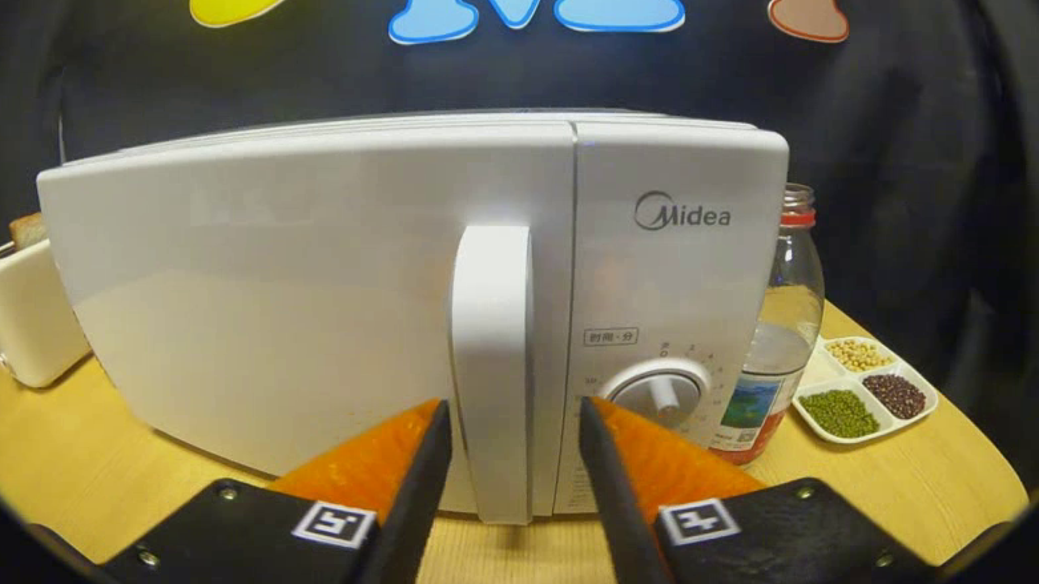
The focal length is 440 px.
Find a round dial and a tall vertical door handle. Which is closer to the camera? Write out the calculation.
Round dial: at (659, 391), depth ≈ 14.0 cm
Tall vertical door handle: at (492, 362), depth ≈ 10.8 cm
Comparison: 10.8 < 14.0
Answer: tall vertical door handle
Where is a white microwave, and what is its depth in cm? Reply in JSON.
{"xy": [403, 295], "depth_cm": 13.0}
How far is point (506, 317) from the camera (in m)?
0.10
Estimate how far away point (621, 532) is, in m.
0.07
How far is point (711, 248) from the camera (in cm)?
12.4
